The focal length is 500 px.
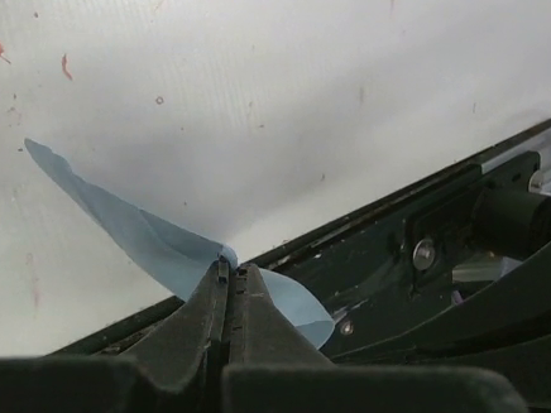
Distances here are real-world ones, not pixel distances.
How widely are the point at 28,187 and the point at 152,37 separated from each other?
0.330 ft

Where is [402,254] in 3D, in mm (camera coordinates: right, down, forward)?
(108, 41, 428)

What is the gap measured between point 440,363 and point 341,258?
0.21 metres

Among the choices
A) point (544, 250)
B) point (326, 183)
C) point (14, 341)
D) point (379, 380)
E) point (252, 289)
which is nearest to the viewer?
point (379, 380)

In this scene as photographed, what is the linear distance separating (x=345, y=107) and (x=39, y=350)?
249 millimetres

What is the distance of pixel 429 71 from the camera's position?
397 millimetres

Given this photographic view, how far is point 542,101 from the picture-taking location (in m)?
0.51

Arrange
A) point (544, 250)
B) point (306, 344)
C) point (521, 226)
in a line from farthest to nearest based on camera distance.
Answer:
point (521, 226), point (544, 250), point (306, 344)

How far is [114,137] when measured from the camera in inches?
10.24

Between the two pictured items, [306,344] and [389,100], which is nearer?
[306,344]

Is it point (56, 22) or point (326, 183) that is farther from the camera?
point (326, 183)

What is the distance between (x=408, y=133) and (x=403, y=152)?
1.6 cm

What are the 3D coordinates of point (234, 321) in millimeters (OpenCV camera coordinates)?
(-8, 22, 96)

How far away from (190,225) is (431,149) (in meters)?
0.23

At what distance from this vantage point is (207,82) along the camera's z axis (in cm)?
28.6

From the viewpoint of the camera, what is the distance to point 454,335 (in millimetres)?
174

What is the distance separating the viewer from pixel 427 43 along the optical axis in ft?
1.27

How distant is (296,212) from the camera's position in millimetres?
349

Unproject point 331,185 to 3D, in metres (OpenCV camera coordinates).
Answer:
(0.041, -0.016, 0.362)

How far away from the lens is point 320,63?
0.33m

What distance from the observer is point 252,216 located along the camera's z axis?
0.33 m

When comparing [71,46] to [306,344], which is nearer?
[306,344]
